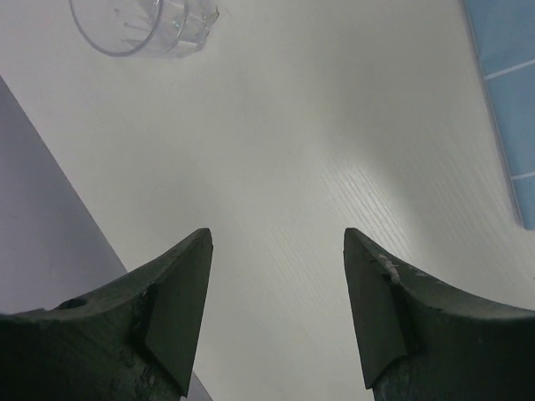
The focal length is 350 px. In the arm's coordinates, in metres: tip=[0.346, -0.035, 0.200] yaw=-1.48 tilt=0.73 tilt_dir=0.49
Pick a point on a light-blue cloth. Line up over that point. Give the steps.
Light-blue cloth: at (511, 11)
Where the gripper would land: (341, 168)
Gap right in the picture ≈ 0.122 m
Gap up in the picture ≈ 0.123 m
Picture right, in the arm's axes = (cos(yaw), sin(yaw)) = (cos(-1.48), sin(-1.48)) = (0.091, -0.996)
Picture up, in the arm's axes = (-sin(yaw), cos(yaw)) = (0.996, 0.091)
Move = gap right * picture right + gap up * picture up = 0.122 * (0.091, -0.996) + 0.123 * (0.996, 0.091) = (0.134, -0.110) m
New position = tip + move = (0.346, -0.035) + (0.134, -0.110) = (0.480, -0.145) m
Distance to move = sqrt(0.134^2 + (-0.110)^2) = 0.173 m
Lined up to begin with (within 0.02 m)? 0.173 >= 0.02, so no
